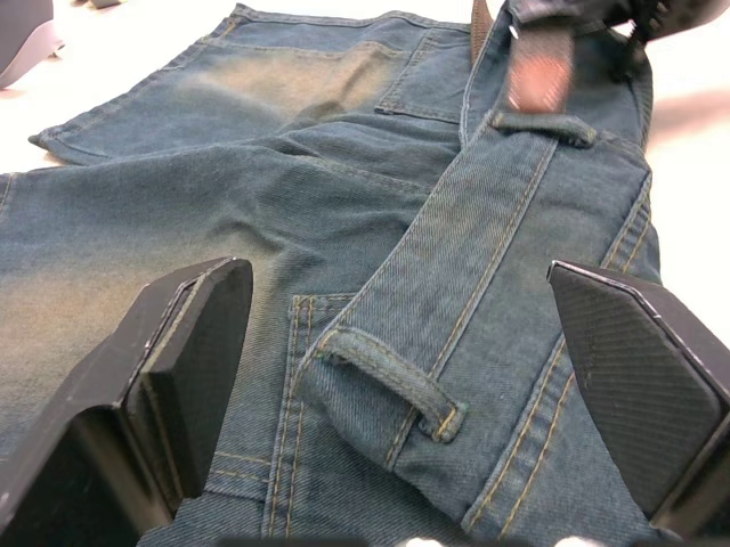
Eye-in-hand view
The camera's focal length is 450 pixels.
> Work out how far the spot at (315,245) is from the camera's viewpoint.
roughly 237 millimeters
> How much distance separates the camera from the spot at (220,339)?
roughly 78 millimeters
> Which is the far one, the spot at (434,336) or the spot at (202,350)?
the spot at (434,336)
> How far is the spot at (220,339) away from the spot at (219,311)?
roughly 5 millimeters
